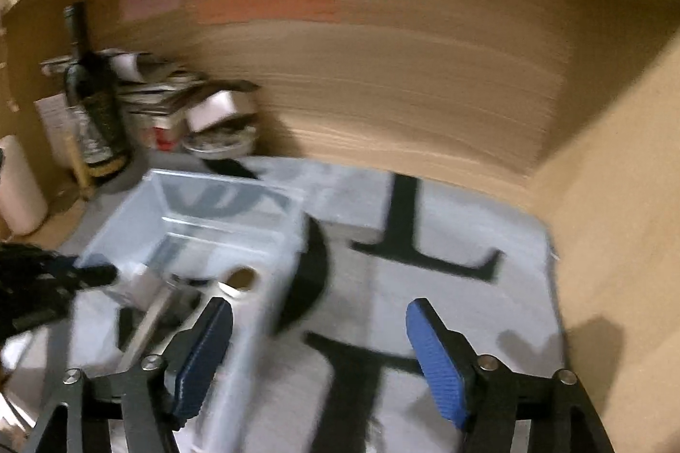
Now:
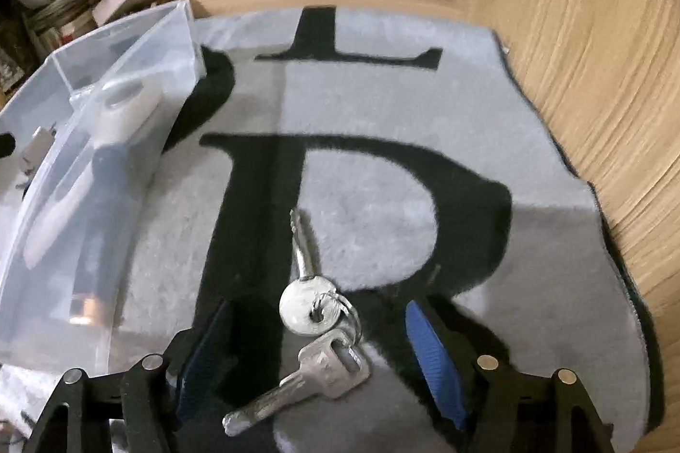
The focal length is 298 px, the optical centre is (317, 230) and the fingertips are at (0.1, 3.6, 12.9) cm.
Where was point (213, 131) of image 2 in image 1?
[315, 331]
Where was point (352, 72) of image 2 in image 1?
[429, 281]
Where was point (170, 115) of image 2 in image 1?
[278, 300]
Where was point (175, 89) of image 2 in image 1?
[284, 271]
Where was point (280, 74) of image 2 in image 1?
[370, 274]
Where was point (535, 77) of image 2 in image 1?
[572, 289]
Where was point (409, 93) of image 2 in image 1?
[471, 311]
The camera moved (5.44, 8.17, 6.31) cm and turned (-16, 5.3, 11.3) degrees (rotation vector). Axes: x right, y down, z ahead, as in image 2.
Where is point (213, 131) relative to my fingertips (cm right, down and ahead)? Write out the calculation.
Match in image 1: (315, 331)
Lens distortion: too large to triangulate
Estimated depth ≈ 18.1 cm
Right of the camera ≈ -6.9 cm
Down from the camera ≈ -6.6 cm
Offset = (right, down, depth) - fingertips = (-6.9, -6.6, 18.1) - (0.1, 3.6, 12.9) = (-7.0, -10.2, 5.2) cm
Between the fingers? no
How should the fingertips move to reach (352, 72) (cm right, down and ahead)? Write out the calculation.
Match in image 1: (429, 281)
Lens distortion: too large to triangulate
Estimated depth ≈ 21.4 cm
Right of the camera ≈ 2.8 cm
Down from the camera ≈ -12.7 cm
Offset = (right, down, depth) - fingertips = (2.8, -12.7, 21.4) - (0.1, 3.6, 12.9) = (2.7, -16.3, 8.5) cm
Between the fingers? no
